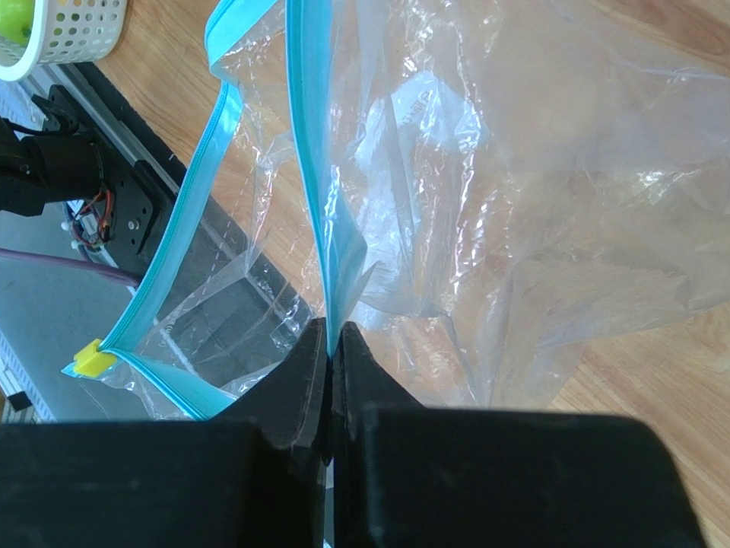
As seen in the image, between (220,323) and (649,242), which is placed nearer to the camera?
(649,242)

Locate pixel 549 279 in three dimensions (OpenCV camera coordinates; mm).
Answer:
(101, 3, 277)

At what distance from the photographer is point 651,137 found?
0.239 meters

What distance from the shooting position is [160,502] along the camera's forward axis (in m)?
0.030

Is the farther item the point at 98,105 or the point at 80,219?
the point at 80,219

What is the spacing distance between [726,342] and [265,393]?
0.799ft

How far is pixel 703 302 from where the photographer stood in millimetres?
243

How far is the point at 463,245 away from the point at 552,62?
10.5cm

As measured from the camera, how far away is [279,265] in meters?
0.384

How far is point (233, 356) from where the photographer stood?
16.60 inches

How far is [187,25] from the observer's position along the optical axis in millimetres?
380

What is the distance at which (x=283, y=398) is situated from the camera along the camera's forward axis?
86 mm

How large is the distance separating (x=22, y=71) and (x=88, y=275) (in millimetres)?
244

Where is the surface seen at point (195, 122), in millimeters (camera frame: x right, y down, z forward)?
(-143, -127, 400)

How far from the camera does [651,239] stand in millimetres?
250

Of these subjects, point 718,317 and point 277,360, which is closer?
point 718,317

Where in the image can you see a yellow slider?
(87, 360)

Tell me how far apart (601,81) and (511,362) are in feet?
0.517
